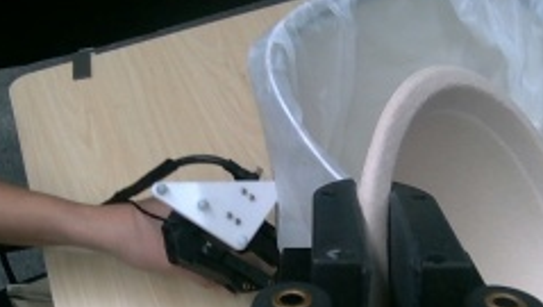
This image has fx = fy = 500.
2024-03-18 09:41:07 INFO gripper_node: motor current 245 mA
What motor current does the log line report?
The log line reports a motor current of 245 mA.
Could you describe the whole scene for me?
A black gripper is pinching the rim of a beige, rounded container in front of a bin lined with a translucent plastic bag. On the left, a person's arm reaches in over a light wooden table, with a black device and a white triangular plate at the hand. The area beyond the table is dark.
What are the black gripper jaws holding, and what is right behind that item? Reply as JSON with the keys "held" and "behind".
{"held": "the rim of a beige bowl-like container", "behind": "a bin lined with a clear plastic bag"}
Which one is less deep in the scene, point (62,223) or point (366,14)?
point (366,14)
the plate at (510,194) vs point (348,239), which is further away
plate at (510,194)
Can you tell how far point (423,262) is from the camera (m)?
0.072
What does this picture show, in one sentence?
It shows a gripper holding a beige container by its rim beside a plastic-lined bin, while a person's arm with a black device at the hand extends over a wooden table.
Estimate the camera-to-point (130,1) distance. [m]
1.358
